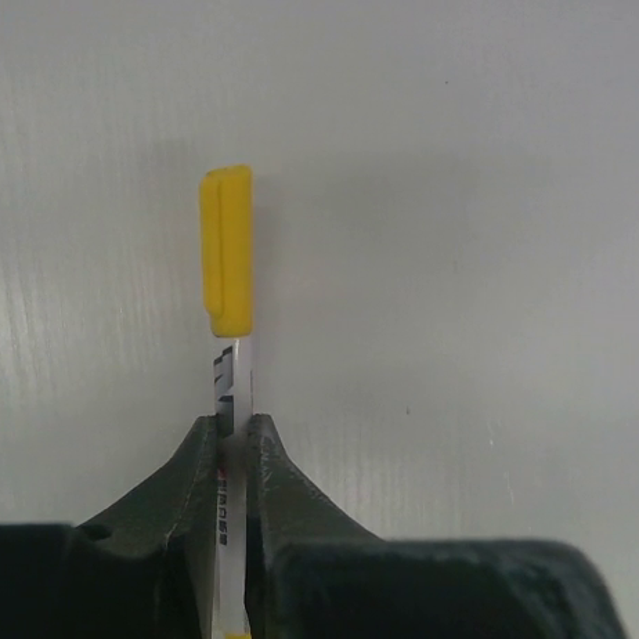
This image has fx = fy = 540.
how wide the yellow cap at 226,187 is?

The yellow cap at 226,187: about 12 mm.

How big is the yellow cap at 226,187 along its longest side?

I make the yellow cap at 226,187 about 40 mm.

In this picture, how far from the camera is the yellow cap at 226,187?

It's roughly 125 mm from the lens.

